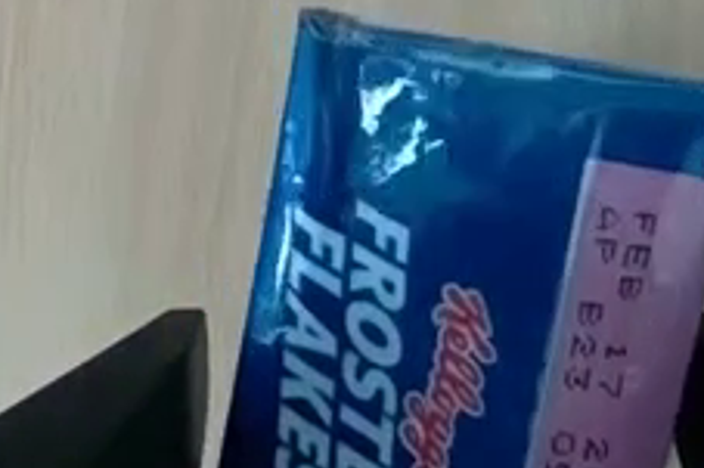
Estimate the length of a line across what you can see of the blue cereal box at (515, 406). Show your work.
Physical span ≈ 4.0 cm
Edge pixels: (241, 355), (667, 435)
Span in the image = √((667 - 241)² + (435 - 355)²) = 433 px
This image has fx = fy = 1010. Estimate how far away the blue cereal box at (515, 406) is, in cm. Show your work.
Distance = focal length × physical span / span in the image = 1010 × 4.0 / 433 = 9.3 cm
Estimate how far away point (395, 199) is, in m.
0.094
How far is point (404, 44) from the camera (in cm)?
9.5
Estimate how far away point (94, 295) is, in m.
0.236
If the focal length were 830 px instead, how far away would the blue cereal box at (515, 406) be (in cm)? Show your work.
Distance = focal length × physical span / span in the image = 830 × 4.0 / 433 = 7.7 cm
